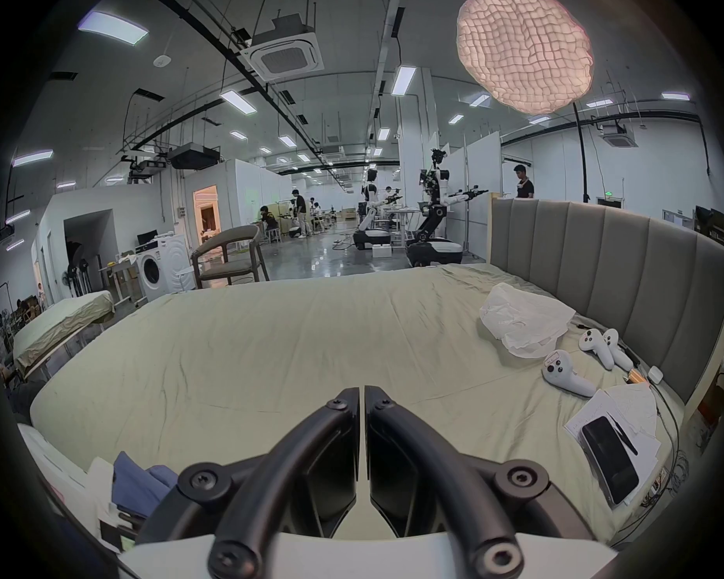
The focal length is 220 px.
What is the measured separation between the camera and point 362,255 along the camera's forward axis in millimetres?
3830

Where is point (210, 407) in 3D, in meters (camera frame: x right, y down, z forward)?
(-0.288, 0.221, 0.317)

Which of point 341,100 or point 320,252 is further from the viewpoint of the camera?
point 341,100

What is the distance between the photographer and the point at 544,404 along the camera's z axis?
0.266 m

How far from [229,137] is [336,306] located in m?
9.792

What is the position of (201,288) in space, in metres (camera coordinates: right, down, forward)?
(-1.402, -0.014, 1.614)

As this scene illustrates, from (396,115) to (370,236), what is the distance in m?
4.536

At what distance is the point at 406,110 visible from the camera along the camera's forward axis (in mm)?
4774

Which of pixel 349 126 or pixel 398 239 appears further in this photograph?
pixel 349 126

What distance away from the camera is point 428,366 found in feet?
1.365

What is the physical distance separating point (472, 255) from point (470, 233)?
0.358 metres

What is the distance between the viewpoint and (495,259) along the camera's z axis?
99.8 cm

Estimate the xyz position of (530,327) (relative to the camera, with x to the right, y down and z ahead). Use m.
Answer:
(0.384, 0.086, 0.407)

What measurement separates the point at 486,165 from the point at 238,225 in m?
7.070

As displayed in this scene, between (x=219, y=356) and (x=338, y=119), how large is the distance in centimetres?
917.4

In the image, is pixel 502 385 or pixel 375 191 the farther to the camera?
pixel 375 191

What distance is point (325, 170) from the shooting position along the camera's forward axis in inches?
284.02

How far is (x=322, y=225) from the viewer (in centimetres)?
738.5

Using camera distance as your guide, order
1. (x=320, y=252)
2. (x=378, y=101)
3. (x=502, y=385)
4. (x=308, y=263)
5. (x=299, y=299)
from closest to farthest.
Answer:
(x=502, y=385) < (x=299, y=299) < (x=308, y=263) < (x=320, y=252) < (x=378, y=101)

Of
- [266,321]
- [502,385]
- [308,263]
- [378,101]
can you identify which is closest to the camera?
[502,385]

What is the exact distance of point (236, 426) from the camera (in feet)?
0.940

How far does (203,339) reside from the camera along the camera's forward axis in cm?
54.9

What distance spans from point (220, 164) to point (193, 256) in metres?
6.647
